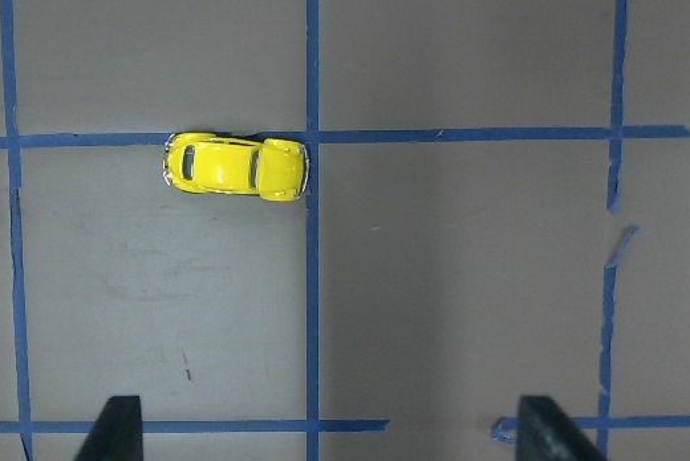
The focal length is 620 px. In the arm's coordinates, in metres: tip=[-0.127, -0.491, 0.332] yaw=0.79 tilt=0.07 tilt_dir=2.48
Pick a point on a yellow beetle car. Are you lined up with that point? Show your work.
Yellow beetle car: at (203, 161)
Spot straight below the gripper: (299, 241)
Gap right in the image ≈ -0.071 m
Gap up in the image ≈ 0.068 m
Image right, in the arm's axes = (cos(yaw), sin(yaw)) = (cos(0.79), sin(0.79)) = (0.704, 0.710)
Image up, in the arm's axes = (-sin(yaw), cos(yaw)) = (-0.710, 0.704)
Move = gap right × image right + gap up × image up = -0.071 × (0.704, 0.710) + 0.068 × (-0.710, 0.704) = (-0.098, -0.003) m
Goal = tip + move = (-0.127, -0.491) + (-0.098, -0.003) = (-0.225, -0.494) m
Distance to move = √((-0.098)² + (-0.003)²) = 0.098 m
Lined up (within 0.02 m)? 0.098 ≥ 0.02, so no
